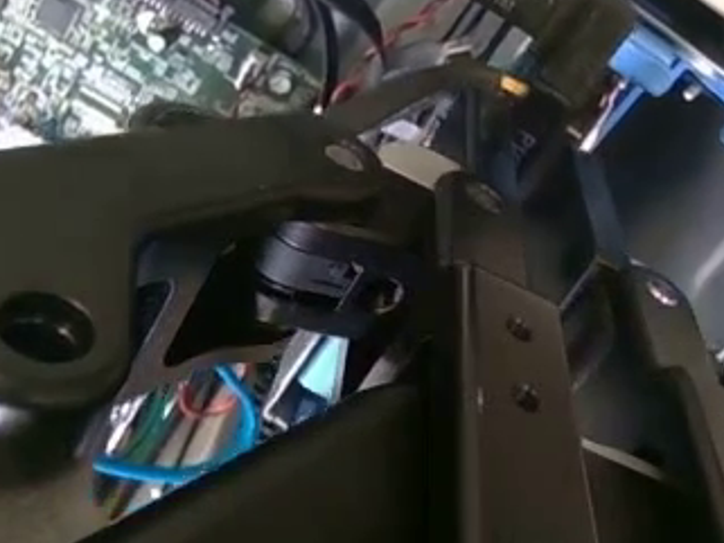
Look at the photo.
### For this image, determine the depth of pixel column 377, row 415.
about 8.6 centimeters

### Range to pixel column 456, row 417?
about 8.0 centimeters

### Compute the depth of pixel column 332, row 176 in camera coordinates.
about 10.8 centimeters

